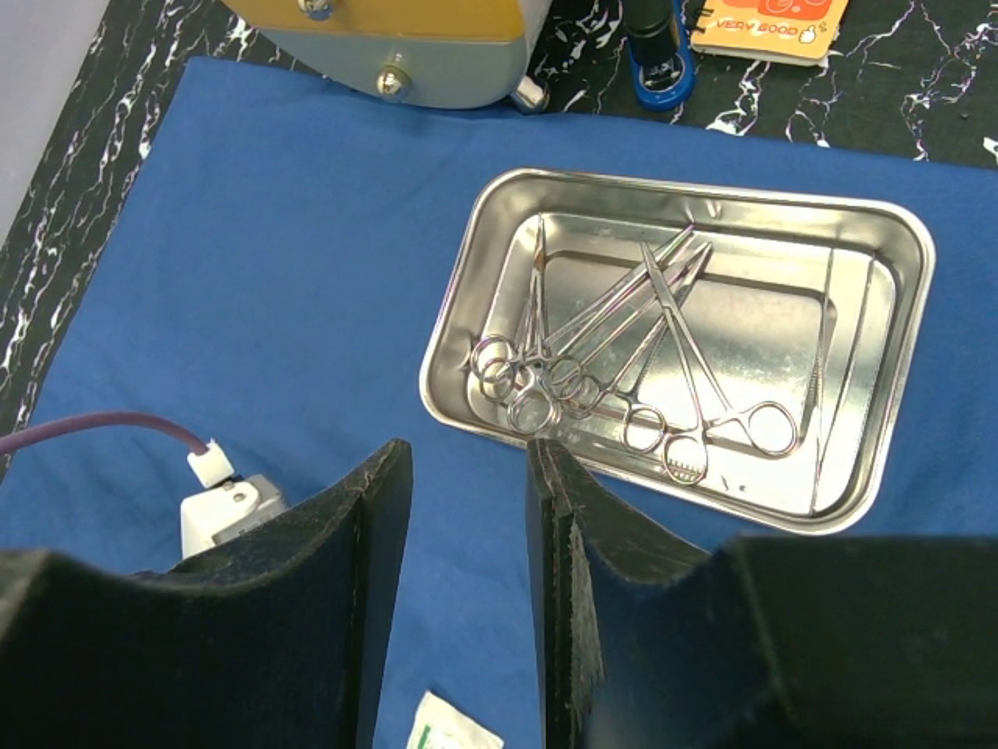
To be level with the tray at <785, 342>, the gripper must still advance 5.4in.
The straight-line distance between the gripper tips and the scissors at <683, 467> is 8.5in.
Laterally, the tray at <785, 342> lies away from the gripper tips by 6.4in right.
